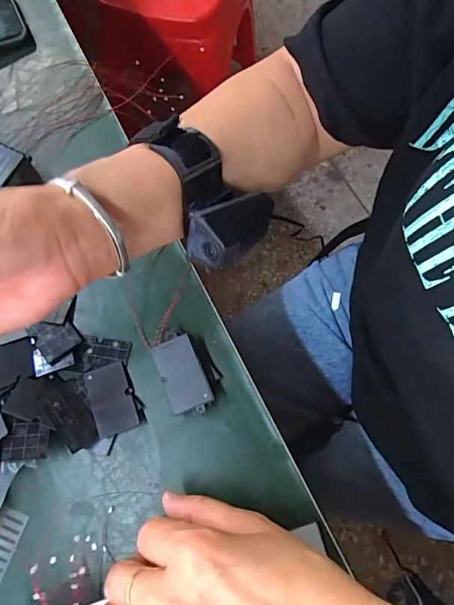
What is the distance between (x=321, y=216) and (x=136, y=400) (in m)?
0.94

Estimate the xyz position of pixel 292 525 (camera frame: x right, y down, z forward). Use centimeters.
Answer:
(4.3, 14.5, 27.8)

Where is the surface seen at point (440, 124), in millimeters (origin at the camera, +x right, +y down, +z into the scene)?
(132, -110, 263)

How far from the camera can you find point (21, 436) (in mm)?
284

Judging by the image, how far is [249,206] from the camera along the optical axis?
278 millimetres

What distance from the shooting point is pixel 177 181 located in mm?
254

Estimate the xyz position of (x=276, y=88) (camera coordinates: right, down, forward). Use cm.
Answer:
(3.5, -15.4, 30.7)

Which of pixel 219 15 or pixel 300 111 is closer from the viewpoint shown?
pixel 300 111

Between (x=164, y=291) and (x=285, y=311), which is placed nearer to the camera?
(x=164, y=291)

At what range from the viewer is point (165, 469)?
0.29 metres

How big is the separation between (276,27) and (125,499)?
4.915ft

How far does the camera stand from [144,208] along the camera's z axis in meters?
0.25

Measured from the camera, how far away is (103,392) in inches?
11.99

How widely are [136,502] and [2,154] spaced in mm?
284

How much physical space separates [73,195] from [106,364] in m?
0.14

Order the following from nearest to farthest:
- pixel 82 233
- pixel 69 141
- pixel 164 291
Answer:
pixel 82 233
pixel 164 291
pixel 69 141

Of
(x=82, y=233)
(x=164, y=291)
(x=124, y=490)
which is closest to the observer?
(x=82, y=233)

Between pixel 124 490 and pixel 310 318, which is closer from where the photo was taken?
pixel 124 490

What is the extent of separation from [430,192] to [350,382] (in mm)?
271

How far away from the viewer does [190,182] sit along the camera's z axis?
0.26 m

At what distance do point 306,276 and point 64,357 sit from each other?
1.033 feet

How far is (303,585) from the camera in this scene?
192 millimetres

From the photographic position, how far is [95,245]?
0.23 m
